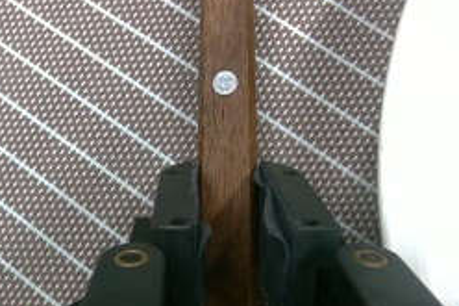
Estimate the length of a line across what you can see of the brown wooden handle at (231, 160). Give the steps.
Physical size ≈ 1.4 cm
Edges: (198, 161), (256, 160)
Size in pixels = √((256 − 198)² + (161 − 160)²) = 58 px
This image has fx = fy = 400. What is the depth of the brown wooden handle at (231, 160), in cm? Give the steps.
Depth = focal length × physical size / size in pixels = 400 × 1.4 / 58 = 9.7 cm
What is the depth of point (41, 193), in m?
0.115
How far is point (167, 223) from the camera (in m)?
0.077
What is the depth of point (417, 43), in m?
0.074
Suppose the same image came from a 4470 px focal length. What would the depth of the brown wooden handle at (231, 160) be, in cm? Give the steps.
Depth = focal length × physical size / size in pixels = 4470 × 1.4 / 58 = 107.9 cm
